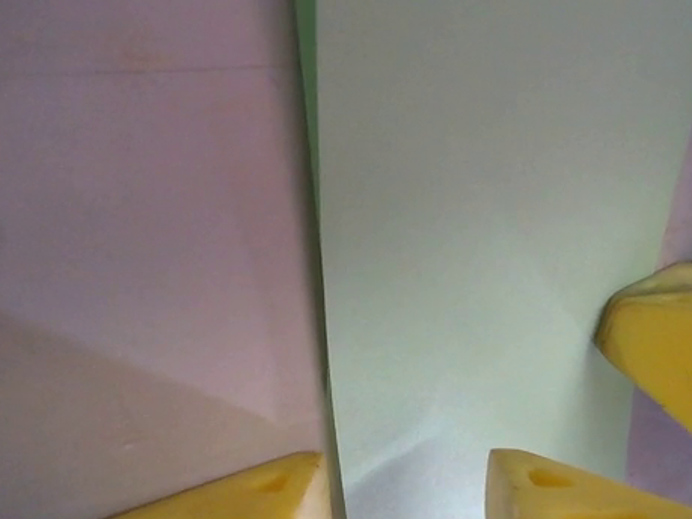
How far is the paper sheet @ x=514, y=44 in front of your fingers, counting only the direction they point? Reply in plain English.
2.8 cm ahead.
left or right of the jaws: the paper sheet @ x=514, y=44
Reply in plain English.
Right.
